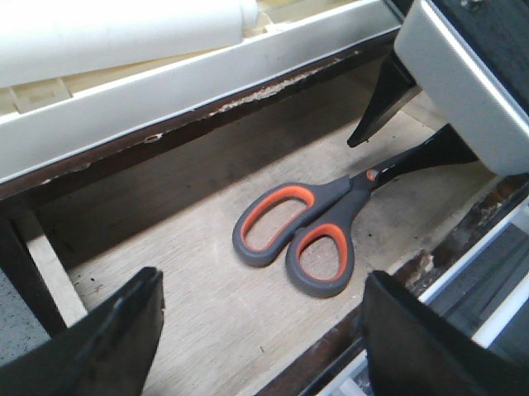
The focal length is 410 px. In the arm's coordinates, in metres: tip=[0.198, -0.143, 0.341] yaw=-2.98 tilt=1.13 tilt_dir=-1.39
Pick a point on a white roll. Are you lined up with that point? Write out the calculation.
White roll: pixel (108, 34)
Going straight down, the gripper lands at: (262, 361)
Gap right in the image ≈ -0.065 m
Gap up in the image ≈ 0.104 m
Image right, in the arm's axes = (cos(yaw), sin(yaw)) = (cos(-2.98), sin(-2.98)) = (-0.987, -0.161)
Image up, in the arm's axes = (-sin(yaw), cos(yaw)) = (0.161, -0.987)
Move = gap right * image right + gap up * image up = -0.065 * (-0.987, -0.161) + 0.104 * (0.161, -0.987) = (0.081, -0.092) m
Target = tip + move = (0.198, -0.143) + (0.081, -0.092) = (0.279, -0.235) m
Distance to move = sqrt(0.081^2 + (-0.092)^2) = 0.123 m
Lined up (within 0.02 m)? 0.123 >= 0.02, so no
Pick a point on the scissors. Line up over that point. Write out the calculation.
Scissors: pixel (335, 205)
Going straight down, the gripper lands at: (262, 361)
Gap right in the image ≈ 0.048 m
Gap up in the image ≈ 0.125 m
Image right, in the arm's axes = (cos(yaw), sin(yaw)) = (cos(-2.98), sin(-2.98)) = (-0.987, -0.161)
Image up, in the arm's axes = (-sin(yaw), cos(yaw)) = (0.161, -0.987)
Move = gap right * image right + gap up * image up = 0.048 * (-0.987, -0.161) + 0.125 * (0.161, -0.987) = (-0.027, -0.131) m
Target = tip + move = (0.198, -0.143) + (-0.027, -0.131) = (0.171, -0.274) m
Distance to move = sqrt((-0.027)^2 + (-0.131)^2) = 0.134 m
Lined up before moving (within 0.02 m)? 0.134 >= 0.02, so no
